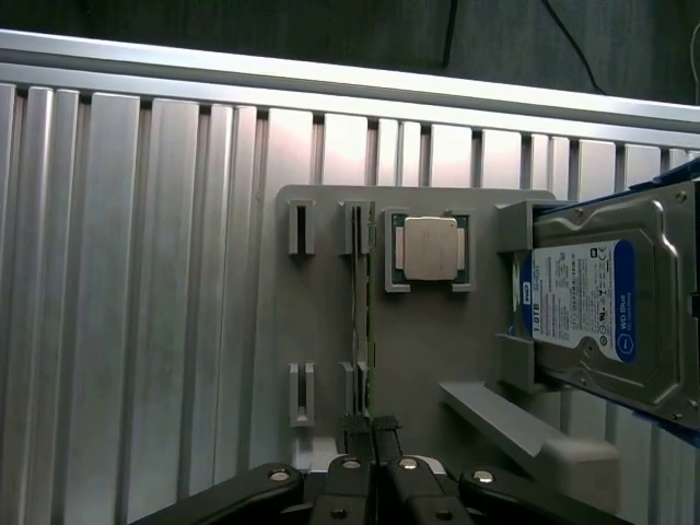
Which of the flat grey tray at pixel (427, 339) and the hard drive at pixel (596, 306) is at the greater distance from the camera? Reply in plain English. I think the flat grey tray.
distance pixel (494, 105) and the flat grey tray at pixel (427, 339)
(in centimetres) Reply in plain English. approx 18.5 cm
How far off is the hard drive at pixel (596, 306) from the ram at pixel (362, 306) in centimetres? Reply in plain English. Roughly 14.3 cm.
